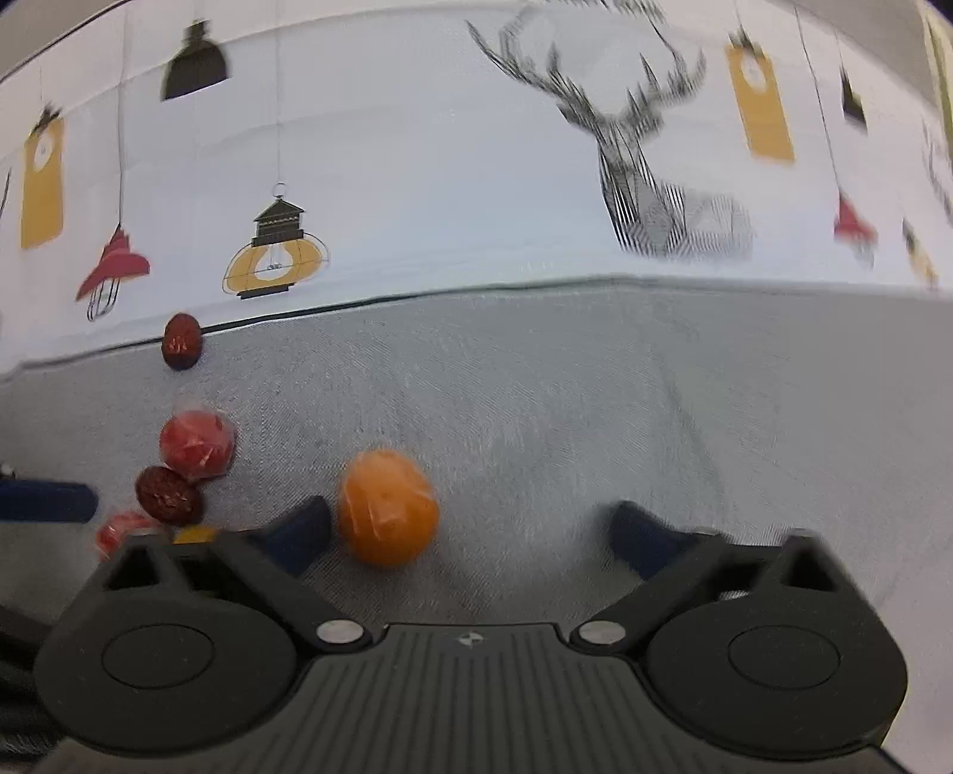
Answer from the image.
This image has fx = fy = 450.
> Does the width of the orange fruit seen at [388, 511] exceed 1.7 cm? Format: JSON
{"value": true}
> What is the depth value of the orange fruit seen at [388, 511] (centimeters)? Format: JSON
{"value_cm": 13.4}
